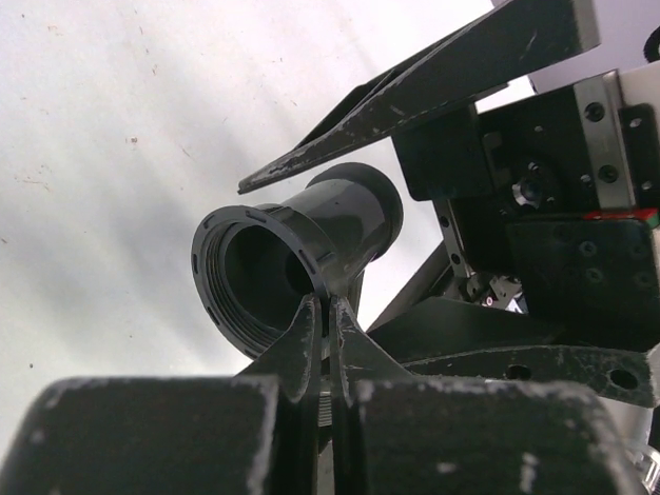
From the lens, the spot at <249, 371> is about 0.082 m away.
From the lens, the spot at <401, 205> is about 0.214 m away.
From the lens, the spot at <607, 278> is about 0.142 m away.
